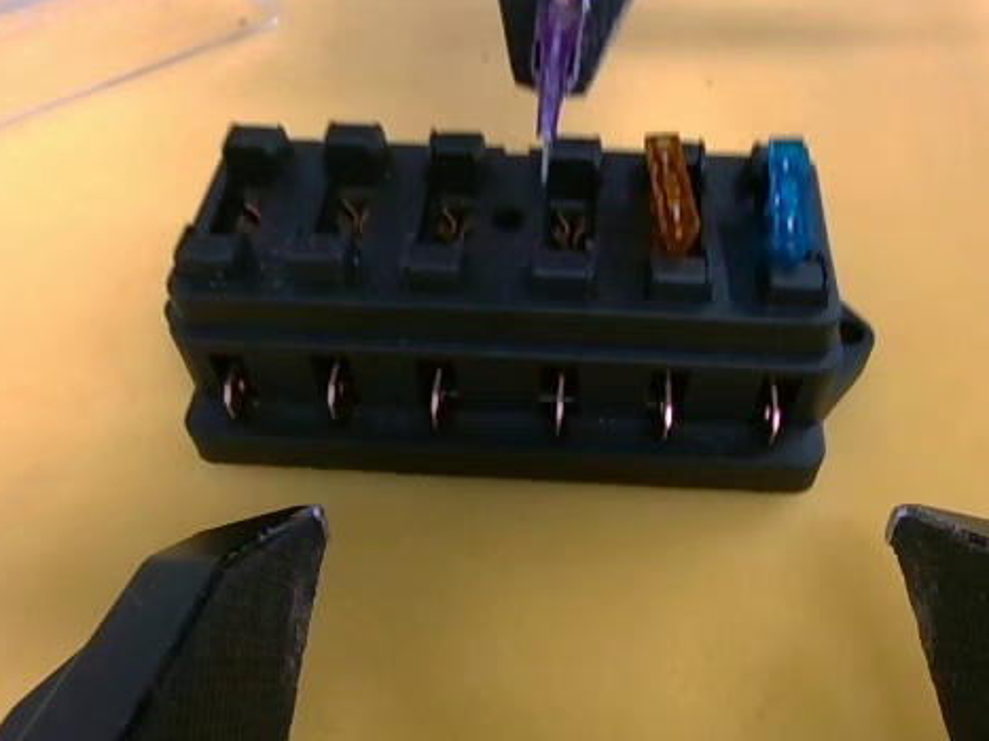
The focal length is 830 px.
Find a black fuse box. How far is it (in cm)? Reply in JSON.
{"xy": [411, 310], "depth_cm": 10.9}
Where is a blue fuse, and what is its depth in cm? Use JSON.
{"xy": [788, 157], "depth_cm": 11.3}
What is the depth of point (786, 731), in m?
0.10
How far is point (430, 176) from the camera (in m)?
0.12
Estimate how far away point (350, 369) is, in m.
0.12
